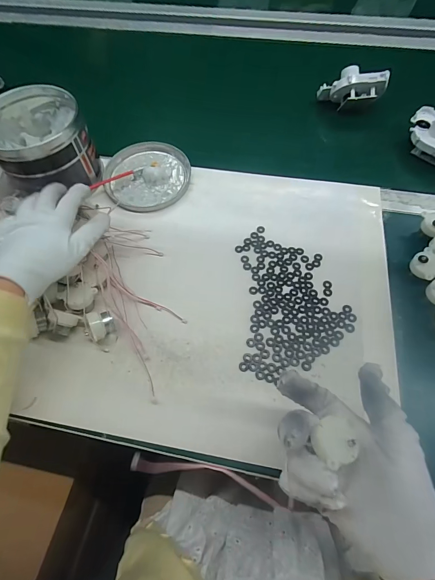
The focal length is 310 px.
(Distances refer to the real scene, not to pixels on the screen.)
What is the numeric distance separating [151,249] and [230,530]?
1.131 ft

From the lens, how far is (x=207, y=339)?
0.356 metres

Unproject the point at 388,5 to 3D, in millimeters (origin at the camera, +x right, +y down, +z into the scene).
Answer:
(445, -743, 803)

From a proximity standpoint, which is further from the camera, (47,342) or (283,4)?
(283,4)

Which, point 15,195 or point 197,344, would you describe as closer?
point 197,344

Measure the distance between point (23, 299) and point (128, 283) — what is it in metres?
0.117

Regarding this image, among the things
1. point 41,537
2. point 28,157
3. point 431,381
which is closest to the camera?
point 431,381

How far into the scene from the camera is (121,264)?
38.7 cm

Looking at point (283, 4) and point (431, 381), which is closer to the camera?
point (431, 381)

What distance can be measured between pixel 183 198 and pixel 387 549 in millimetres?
425

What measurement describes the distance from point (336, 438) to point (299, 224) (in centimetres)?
27.9

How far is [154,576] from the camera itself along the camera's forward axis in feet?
0.920

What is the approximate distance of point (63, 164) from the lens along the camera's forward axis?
15.66 inches

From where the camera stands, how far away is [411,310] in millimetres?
363

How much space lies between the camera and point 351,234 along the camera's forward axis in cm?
41.7

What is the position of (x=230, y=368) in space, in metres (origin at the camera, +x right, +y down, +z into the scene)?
(0.014, 0.085, 0.341)

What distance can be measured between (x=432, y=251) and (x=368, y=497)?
285mm

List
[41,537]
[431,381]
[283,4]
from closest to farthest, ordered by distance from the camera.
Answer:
[431,381] < [41,537] < [283,4]

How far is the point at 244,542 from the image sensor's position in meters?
0.332

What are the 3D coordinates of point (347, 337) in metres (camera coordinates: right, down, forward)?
(0.146, 0.053, 0.353)

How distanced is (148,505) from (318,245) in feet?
1.546

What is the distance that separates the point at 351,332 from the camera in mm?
356

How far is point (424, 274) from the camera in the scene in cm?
36.1
